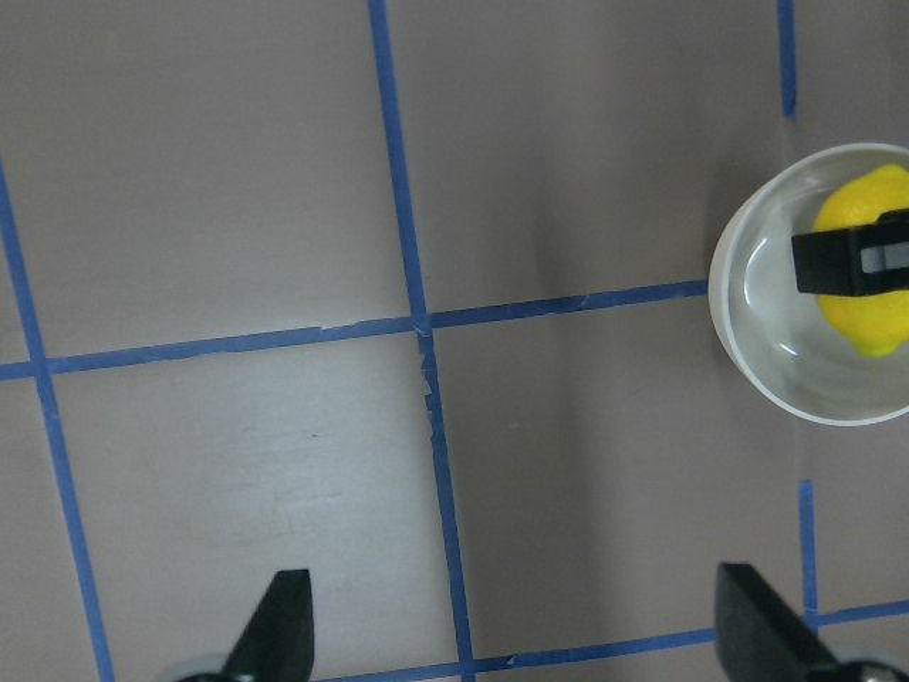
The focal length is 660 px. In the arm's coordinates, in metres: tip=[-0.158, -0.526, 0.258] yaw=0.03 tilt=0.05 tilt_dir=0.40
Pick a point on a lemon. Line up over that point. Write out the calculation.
Lemon: at (872, 323)
Spot straight below the gripper: (462, 393)
Offset right in the image ≈ 0.217 m
Offset up in the image ≈ 0.045 m
Image right, in the arm's axes = (cos(yaw), sin(yaw)) = (cos(0.03), sin(0.03)) = (1.000, 0.030)
Image up, in the arm's axes = (-sin(yaw), cos(yaw)) = (-0.030, 1.000)
Move = offset right × image right + offset up × image up = 0.217 × (1.000, 0.030) + 0.045 × (-0.030, 1.000) = (0.216, 0.052) m
Goal = tip + move = (-0.158, -0.526) + (0.216, 0.052) = (0.058, -0.474) m
Length of the move = √(0.216² + 0.052²) = 0.222 m
Lined up to begin with (within 0.02 m)? 0.222 ≥ 0.02, so no
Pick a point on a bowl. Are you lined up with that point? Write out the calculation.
Bowl: at (774, 333)
Spot straight below the gripper: (462, 393)
Offset right in the image ≈ 0.201 m
Offset up in the image ≈ 0.035 m
Image right, in the arm's axes = (cos(yaw), sin(yaw)) = (cos(0.03), sin(0.03)) = (1.000, 0.030)
Image up, in the arm's axes = (-sin(yaw), cos(yaw)) = (-0.030, 1.000)
Move = offset right × image right + offset up × image up = 0.201 × (1.000, 0.030) + 0.035 × (-0.030, 1.000) = (0.200, 0.041) m
Goal = tip + move = (-0.158, -0.526) + (0.200, 0.041) = (0.042, -0.485) m
Length of the move = √(0.200² + 0.041²) = 0.204 m
Lined up (within 0.02 m)? 0.204 ≥ 0.02, so no
